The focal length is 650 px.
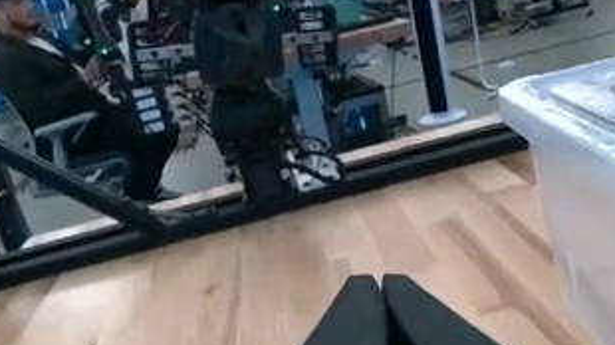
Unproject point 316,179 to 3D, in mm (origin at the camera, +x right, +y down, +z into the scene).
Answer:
(11, 9, 767)

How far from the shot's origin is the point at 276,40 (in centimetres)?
55.5

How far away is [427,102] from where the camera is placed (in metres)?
3.749

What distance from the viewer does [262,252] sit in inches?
25.88

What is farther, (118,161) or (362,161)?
(118,161)

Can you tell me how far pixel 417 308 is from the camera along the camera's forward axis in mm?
89

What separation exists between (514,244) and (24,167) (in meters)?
0.528

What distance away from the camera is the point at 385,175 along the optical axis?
2.496 ft

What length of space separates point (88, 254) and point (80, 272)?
0.025 m

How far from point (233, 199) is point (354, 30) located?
1.551 metres

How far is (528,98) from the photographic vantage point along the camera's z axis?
360 mm

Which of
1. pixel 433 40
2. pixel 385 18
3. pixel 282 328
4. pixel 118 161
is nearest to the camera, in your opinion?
pixel 282 328

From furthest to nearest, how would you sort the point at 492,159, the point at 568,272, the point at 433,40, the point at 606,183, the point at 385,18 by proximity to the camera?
the point at 433,40
the point at 385,18
the point at 492,159
the point at 568,272
the point at 606,183

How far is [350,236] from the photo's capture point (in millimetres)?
642

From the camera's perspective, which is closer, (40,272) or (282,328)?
(282,328)

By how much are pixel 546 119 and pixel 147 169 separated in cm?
243.7

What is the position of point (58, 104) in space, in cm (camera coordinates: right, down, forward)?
(-100.9, -27.6, 265.2)

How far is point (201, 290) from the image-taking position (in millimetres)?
610

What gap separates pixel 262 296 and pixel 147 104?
6.240 ft

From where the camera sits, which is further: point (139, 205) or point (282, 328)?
point (139, 205)

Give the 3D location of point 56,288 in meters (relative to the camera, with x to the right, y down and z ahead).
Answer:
(-0.277, 0.128, 0.712)

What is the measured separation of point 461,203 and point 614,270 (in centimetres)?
31.9

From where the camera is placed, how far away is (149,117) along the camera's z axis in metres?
2.377
